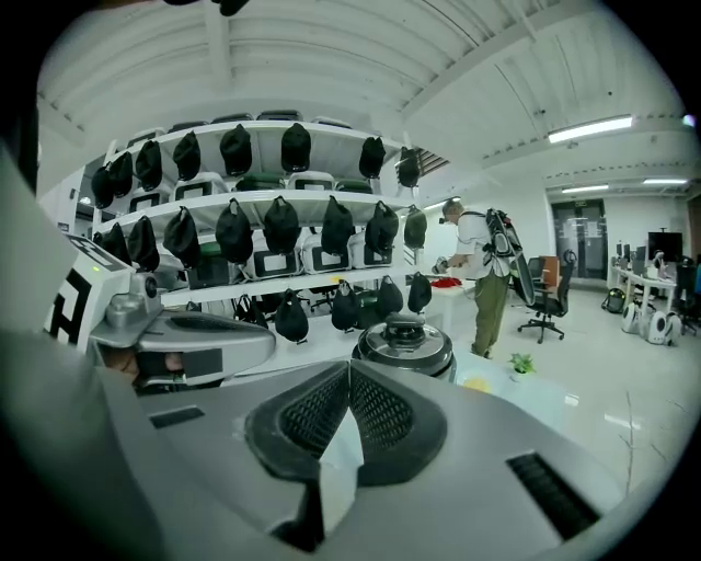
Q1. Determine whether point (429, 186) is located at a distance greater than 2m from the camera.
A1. Yes

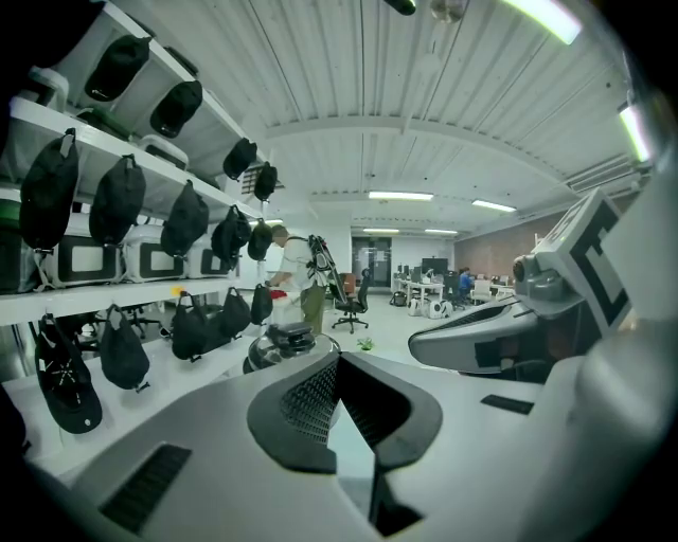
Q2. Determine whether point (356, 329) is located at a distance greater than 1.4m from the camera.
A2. Yes

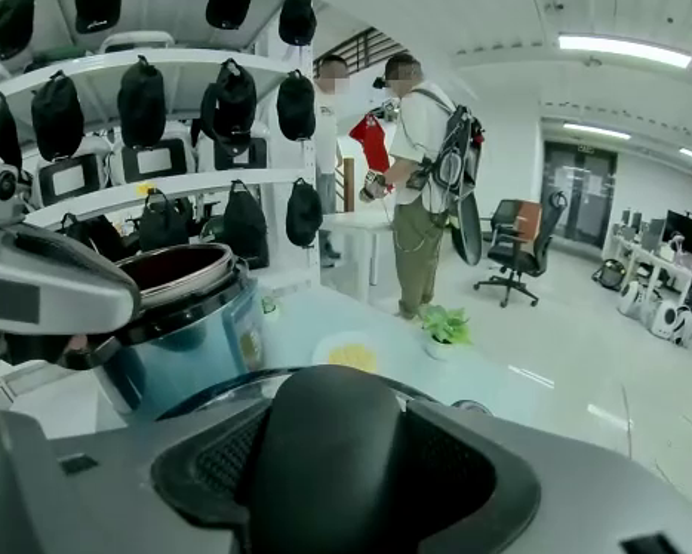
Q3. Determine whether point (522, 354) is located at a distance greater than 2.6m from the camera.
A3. No

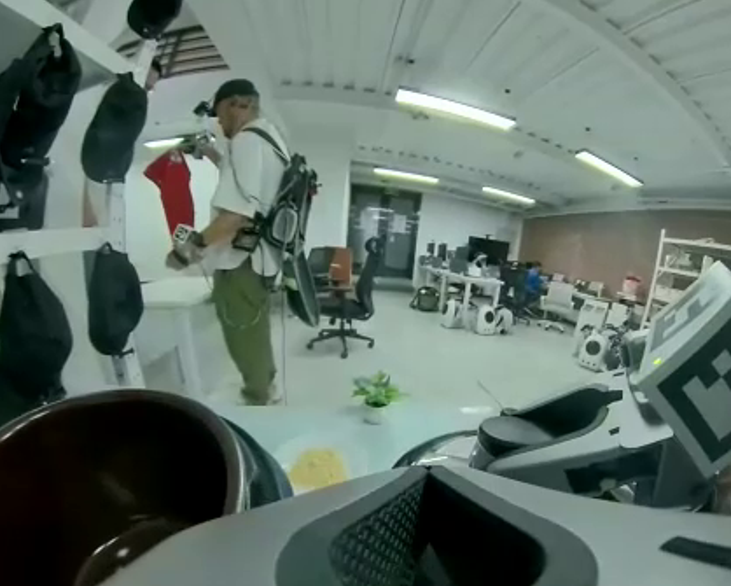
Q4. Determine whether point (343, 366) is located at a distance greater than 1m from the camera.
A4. Yes

